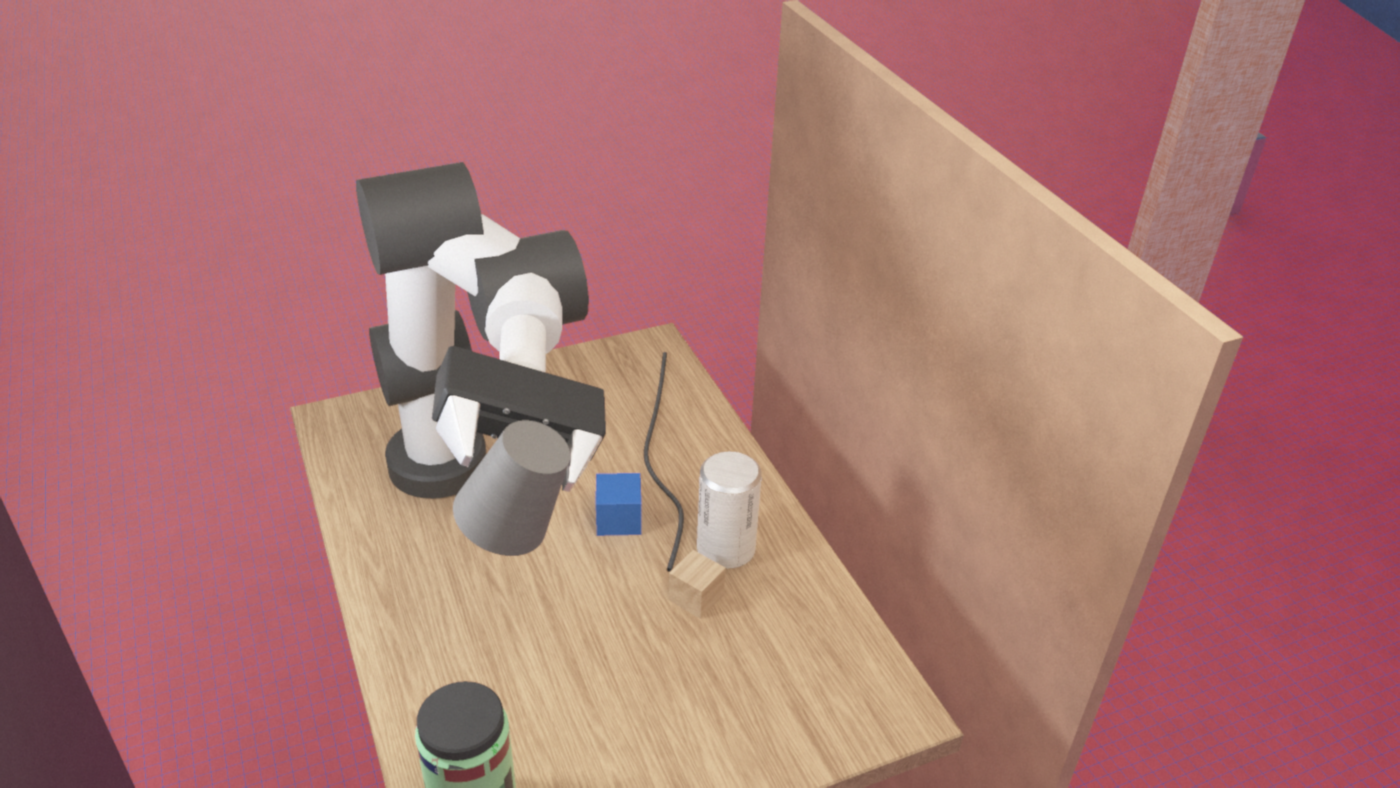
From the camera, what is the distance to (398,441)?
55.56 inches

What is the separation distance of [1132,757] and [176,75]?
11.957ft

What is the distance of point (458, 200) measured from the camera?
107.5 centimetres

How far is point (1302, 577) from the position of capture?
2341 millimetres

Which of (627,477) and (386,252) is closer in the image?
(386,252)

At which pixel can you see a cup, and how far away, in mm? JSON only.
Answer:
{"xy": [514, 490], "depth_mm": 902}

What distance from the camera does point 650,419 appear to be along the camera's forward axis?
59.54 inches

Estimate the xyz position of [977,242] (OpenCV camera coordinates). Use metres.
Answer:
(0.280, -0.153, 1.194)

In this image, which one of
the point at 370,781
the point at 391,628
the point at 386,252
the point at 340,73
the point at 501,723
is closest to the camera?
the point at 501,723

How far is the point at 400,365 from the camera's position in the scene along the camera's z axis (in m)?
1.275

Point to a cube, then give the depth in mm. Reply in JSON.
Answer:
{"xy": [696, 584], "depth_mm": 1236}

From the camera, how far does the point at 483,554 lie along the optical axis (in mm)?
1319

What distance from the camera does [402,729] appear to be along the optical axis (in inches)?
44.73

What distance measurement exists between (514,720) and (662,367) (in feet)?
1.901

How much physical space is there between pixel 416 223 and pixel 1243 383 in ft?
7.763

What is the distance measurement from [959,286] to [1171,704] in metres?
1.213

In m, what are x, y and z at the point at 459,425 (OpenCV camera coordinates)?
(-0.191, 0.025, 0.938)

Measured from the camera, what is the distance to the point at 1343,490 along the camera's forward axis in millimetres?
2547

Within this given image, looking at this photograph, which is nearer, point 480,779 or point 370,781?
point 480,779
